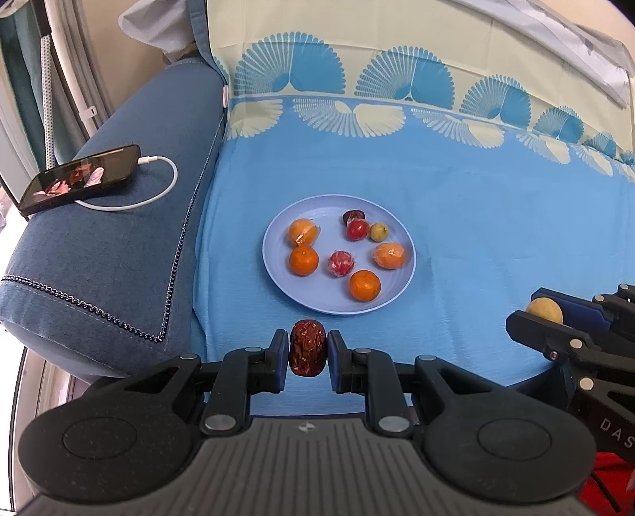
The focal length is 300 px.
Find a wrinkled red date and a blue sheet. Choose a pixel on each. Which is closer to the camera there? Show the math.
Wrinkled red date: at (307, 347), depth ≈ 13.0 cm
Blue sheet: at (476, 206), depth ≈ 45.7 cm
Compare the depths: 13.0 < 45.7
Closer: wrinkled red date
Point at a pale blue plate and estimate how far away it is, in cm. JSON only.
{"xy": [277, 246], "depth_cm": 38.7}
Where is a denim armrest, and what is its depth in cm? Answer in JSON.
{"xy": [118, 237], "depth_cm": 24.0}
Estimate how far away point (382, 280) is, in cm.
36.4
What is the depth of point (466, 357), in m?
0.304
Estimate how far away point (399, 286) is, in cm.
34.8
